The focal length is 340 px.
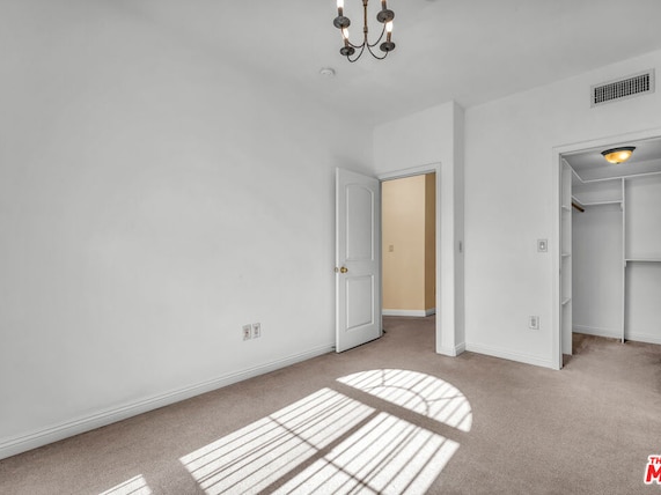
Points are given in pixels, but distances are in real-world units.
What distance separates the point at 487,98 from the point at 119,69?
330 cm

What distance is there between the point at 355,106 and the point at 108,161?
99.2 inches

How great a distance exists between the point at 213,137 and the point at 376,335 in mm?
2939

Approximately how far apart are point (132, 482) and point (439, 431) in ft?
5.47

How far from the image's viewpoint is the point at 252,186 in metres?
3.03

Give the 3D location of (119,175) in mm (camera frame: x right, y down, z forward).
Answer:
(-1392, -478, 2263)

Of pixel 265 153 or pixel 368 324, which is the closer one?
pixel 265 153

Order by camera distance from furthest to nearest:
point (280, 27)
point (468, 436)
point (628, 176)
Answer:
1. point (628, 176)
2. point (280, 27)
3. point (468, 436)

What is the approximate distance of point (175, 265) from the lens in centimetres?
252

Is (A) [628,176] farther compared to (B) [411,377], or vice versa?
(A) [628,176]

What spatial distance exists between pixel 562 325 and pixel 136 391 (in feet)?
12.7

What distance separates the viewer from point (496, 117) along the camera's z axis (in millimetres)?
3586

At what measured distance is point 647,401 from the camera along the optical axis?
246 centimetres

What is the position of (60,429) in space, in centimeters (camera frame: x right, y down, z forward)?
(-158, 107, 200)

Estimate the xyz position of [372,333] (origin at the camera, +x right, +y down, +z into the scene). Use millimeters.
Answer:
(509, 1058, 4208)

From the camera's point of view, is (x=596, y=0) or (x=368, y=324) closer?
(x=596, y=0)

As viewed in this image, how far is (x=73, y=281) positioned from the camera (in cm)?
206

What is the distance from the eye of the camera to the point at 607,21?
2385 mm

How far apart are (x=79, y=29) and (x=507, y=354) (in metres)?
4.36

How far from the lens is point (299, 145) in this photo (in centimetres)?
344

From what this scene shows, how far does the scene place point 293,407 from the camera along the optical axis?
95.6 inches

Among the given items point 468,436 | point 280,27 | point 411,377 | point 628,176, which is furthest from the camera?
point 628,176

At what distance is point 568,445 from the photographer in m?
1.92
